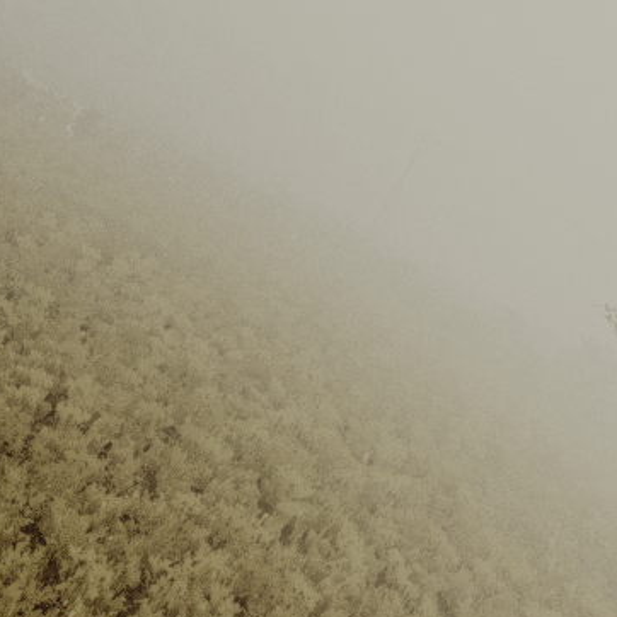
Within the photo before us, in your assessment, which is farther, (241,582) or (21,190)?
(21,190)

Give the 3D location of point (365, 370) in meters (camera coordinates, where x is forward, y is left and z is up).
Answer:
(15.91, -1.63, -1.65)

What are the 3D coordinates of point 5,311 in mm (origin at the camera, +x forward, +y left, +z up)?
(8946, 4834, 15)

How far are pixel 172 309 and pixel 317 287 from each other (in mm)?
10569

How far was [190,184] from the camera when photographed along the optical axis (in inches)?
1143

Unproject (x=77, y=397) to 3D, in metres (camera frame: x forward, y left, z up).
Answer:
(8.04, 3.24, -1.19)

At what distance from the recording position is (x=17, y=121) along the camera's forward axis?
21016 mm

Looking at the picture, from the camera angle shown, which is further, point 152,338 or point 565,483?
point 565,483

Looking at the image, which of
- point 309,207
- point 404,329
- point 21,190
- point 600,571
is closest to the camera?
point 600,571

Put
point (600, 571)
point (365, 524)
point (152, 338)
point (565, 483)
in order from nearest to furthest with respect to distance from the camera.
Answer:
1. point (365, 524)
2. point (152, 338)
3. point (600, 571)
4. point (565, 483)

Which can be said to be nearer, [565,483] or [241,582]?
[241,582]

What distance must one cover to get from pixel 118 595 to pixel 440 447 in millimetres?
9137

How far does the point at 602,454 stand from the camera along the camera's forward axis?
2202cm

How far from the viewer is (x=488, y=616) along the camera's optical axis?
8618 millimetres

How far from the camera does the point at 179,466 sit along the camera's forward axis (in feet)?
25.6

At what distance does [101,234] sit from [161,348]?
4.60 meters

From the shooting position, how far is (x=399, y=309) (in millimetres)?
27388

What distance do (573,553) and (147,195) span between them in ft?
58.8

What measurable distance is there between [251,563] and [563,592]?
22.0 ft

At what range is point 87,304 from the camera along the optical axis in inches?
421
